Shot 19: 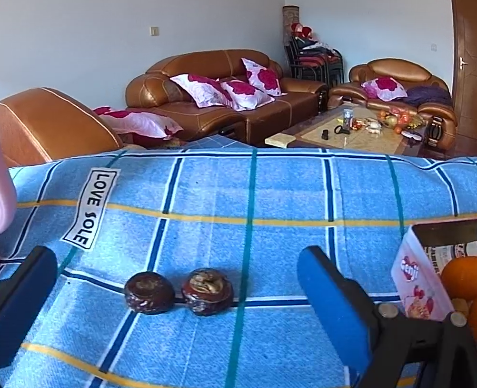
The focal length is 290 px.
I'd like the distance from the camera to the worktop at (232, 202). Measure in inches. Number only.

10.8

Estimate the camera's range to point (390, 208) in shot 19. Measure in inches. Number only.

10.6

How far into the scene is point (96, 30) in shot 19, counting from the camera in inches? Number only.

72.4

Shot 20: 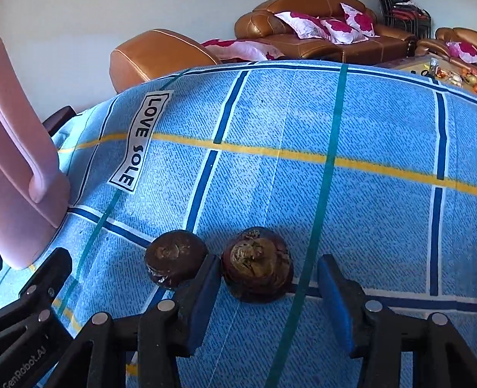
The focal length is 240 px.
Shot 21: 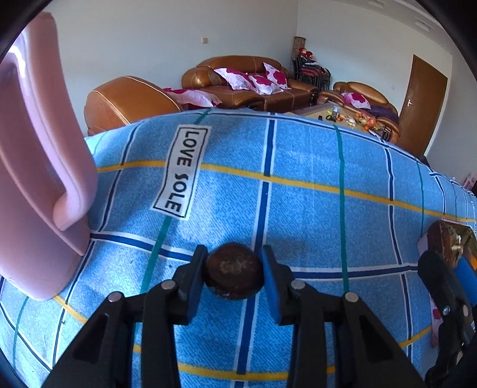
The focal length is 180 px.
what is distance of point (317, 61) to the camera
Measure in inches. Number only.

105.5

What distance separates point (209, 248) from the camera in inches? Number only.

5.5

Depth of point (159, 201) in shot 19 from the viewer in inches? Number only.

10.8

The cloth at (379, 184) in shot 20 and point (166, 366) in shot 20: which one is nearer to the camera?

point (166, 366) in shot 20

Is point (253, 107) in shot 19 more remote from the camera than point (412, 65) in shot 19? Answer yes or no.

No

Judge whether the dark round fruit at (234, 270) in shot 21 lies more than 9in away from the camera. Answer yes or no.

No

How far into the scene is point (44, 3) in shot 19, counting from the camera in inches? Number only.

55.6

